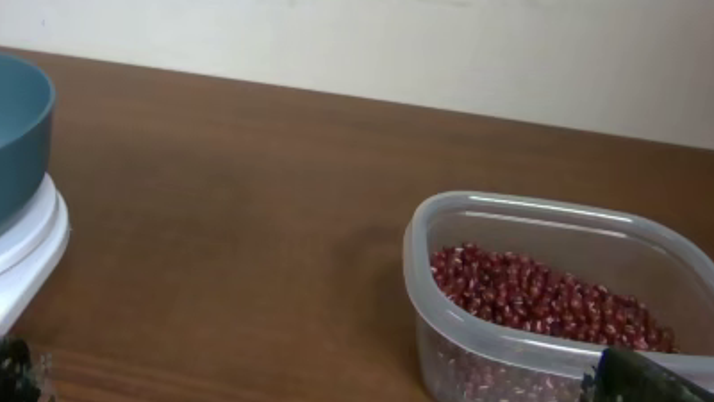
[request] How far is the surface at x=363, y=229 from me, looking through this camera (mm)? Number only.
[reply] 424
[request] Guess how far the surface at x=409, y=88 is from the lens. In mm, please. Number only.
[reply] 618
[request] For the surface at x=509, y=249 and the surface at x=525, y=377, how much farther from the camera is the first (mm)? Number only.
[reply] 79
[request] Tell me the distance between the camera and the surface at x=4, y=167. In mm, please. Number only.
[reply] 264
